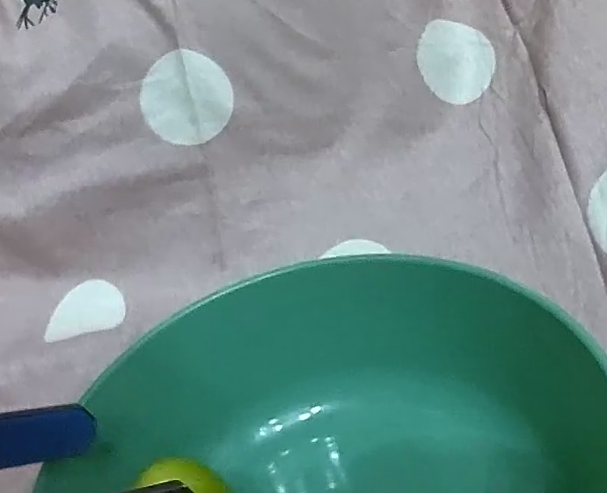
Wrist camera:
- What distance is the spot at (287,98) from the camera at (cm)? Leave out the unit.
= 38.4
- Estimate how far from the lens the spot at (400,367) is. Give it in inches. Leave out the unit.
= 9.6
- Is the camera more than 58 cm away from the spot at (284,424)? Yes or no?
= No.
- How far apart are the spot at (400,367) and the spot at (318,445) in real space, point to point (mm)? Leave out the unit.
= 54
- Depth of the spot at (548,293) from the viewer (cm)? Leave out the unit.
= 30.9
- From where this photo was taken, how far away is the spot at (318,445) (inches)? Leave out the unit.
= 9.6
